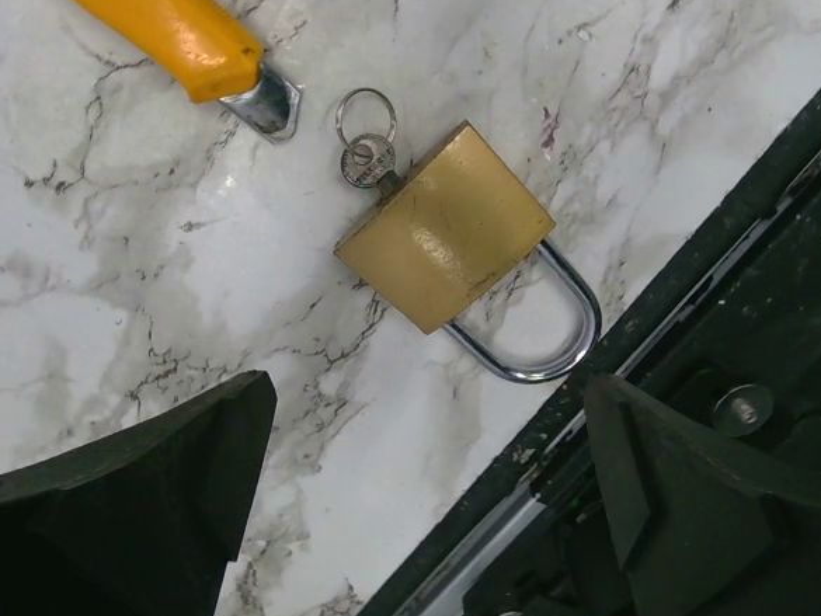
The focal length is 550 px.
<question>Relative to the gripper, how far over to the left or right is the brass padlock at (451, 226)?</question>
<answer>Right 0.2 inches</answer>
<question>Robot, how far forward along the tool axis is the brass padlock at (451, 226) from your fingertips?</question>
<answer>2.8 inches</answer>
